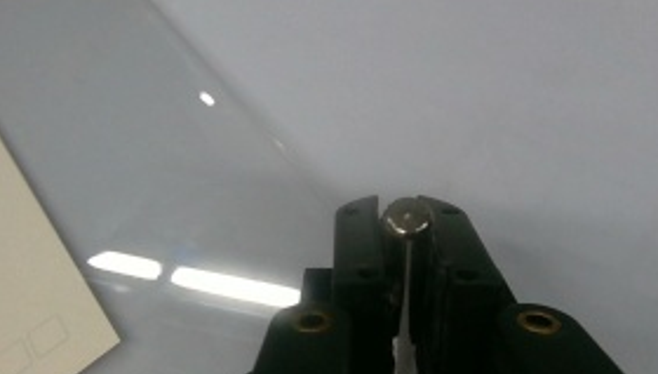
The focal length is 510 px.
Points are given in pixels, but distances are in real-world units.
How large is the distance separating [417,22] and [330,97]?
0.049 metres

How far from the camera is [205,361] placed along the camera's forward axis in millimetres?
129

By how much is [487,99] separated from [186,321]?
117 mm

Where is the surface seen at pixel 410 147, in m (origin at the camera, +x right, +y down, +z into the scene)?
(0.026, -0.013, 0.163)

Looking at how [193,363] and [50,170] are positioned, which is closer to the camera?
[193,363]

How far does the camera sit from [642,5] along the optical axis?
0.620 ft

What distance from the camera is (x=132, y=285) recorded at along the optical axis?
146 millimetres

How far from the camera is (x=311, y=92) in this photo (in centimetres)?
18.2

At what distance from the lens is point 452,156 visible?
6.26 inches

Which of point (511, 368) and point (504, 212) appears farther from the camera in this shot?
point (504, 212)

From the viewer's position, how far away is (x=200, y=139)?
0.176m

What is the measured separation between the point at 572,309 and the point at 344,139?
0.084 meters

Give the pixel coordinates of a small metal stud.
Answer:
(407, 219)

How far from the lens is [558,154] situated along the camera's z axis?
0.155 m

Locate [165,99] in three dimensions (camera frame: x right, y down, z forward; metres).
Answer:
(-0.059, -0.031, 0.190)

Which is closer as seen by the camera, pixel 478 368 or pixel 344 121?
pixel 478 368

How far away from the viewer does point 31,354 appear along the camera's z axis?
0.138m

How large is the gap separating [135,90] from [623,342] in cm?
17.8
